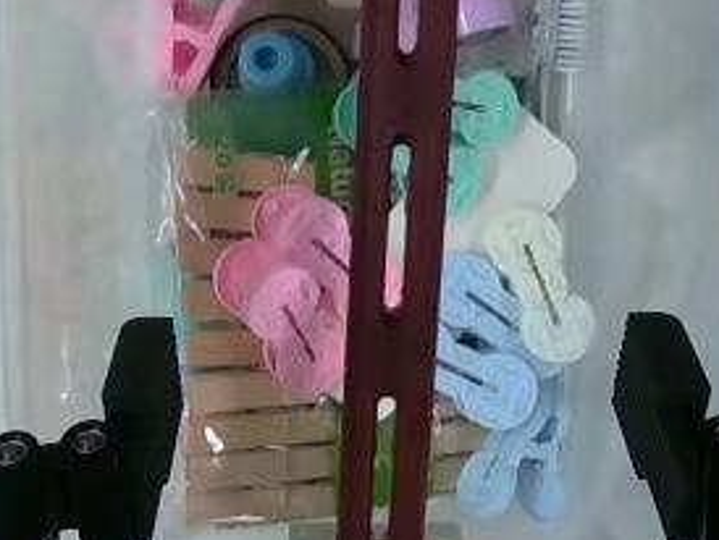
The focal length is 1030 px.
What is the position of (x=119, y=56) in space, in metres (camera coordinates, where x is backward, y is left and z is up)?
(-0.321, 0.076, 0.068)

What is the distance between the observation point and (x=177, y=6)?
34.4 cm

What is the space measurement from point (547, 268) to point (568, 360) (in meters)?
0.032

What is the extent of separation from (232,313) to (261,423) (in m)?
0.039

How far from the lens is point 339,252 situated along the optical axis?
33.0 centimetres

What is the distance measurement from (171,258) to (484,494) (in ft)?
0.441

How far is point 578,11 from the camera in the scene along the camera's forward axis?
0.359 metres

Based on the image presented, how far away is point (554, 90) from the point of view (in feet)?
1.197

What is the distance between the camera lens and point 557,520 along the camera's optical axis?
0.372m

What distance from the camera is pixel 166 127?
0.347 meters

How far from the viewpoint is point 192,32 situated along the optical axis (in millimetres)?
344

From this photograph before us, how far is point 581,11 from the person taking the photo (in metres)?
0.360

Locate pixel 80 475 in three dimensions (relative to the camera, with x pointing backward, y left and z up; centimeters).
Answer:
(-15.0, 4.1, -3.0)

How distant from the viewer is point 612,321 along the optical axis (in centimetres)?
37.1

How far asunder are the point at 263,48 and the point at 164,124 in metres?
0.042

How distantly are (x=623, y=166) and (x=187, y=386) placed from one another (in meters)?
0.171

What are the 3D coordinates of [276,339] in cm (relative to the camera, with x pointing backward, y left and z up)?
(-32.6, 2.6, -2.2)
